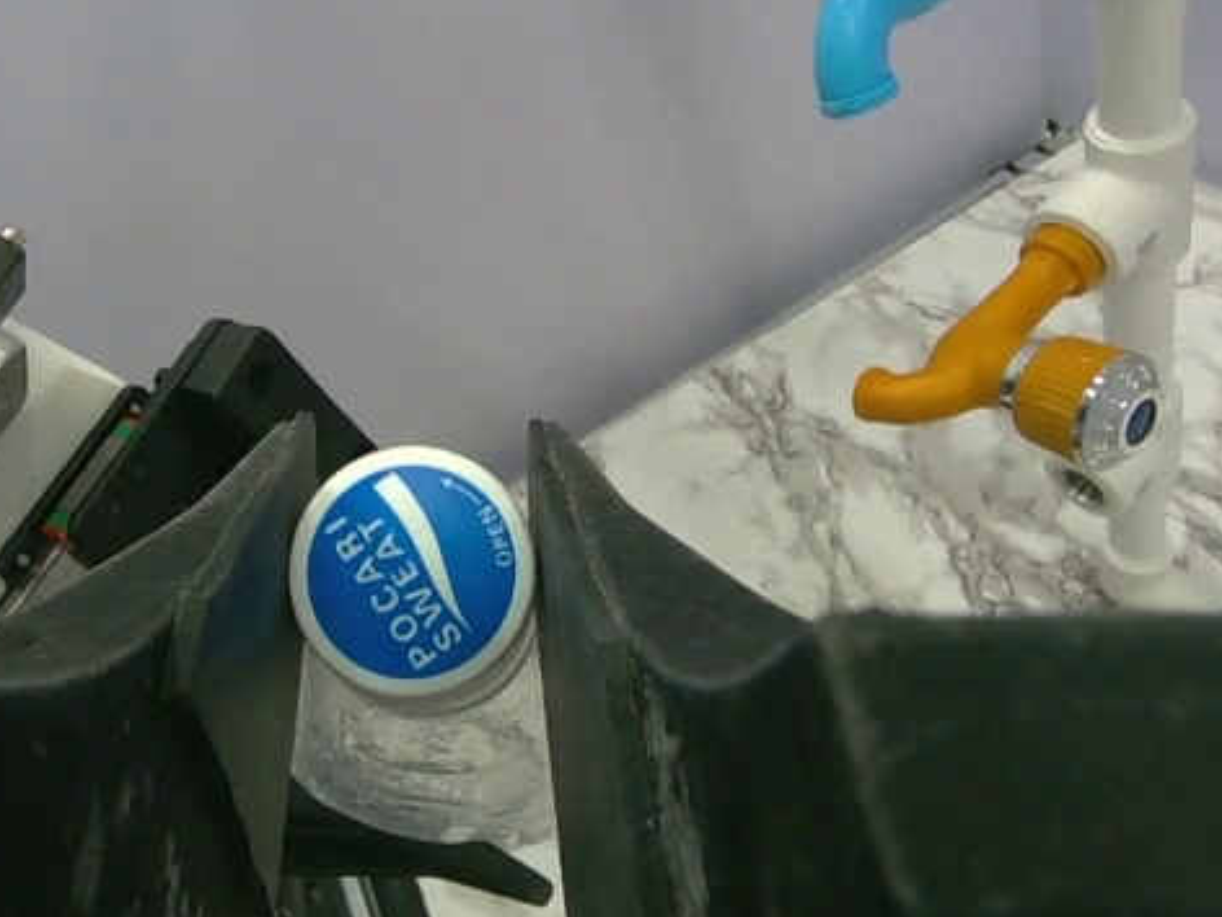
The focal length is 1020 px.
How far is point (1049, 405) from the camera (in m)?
0.31
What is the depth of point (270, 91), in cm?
57.6
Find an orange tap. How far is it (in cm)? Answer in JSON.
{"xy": [1062, 265], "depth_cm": 35.6}
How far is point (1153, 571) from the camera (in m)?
0.51
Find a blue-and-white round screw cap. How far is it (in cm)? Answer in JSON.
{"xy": [412, 563], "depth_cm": 11.7}
